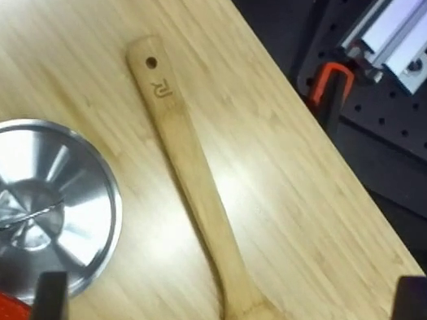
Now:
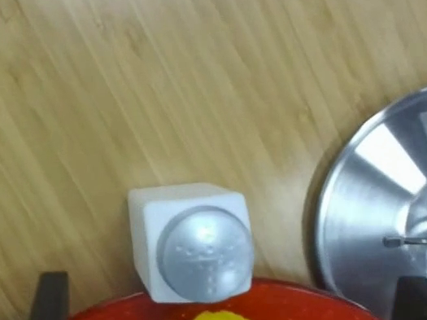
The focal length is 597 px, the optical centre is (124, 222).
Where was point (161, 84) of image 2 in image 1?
out of view
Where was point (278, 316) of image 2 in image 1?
out of view
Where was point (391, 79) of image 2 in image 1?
out of view
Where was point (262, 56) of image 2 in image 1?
out of view
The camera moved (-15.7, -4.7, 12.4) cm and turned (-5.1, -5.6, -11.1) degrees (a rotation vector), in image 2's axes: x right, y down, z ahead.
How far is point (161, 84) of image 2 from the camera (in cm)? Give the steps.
Match in image 1: out of view, so can't triangulate
Depth ~ 24.1 cm
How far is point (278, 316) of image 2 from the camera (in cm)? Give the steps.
Match in image 1: out of view, so can't triangulate
Depth ~ 24.2 cm
